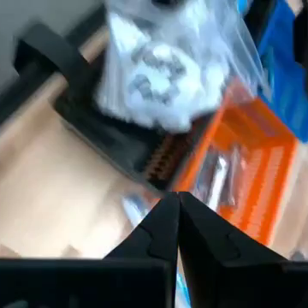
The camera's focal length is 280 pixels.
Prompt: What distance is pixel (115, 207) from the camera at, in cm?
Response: 25 cm, roughly.

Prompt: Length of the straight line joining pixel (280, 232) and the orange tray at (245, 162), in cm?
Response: Around 11 cm.

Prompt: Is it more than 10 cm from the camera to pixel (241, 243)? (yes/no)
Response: No

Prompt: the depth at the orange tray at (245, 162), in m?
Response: It's about 0.34 m away.

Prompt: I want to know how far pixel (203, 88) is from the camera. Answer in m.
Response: About 0.24 m.

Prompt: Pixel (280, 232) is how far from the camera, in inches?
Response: Close to 14 in.

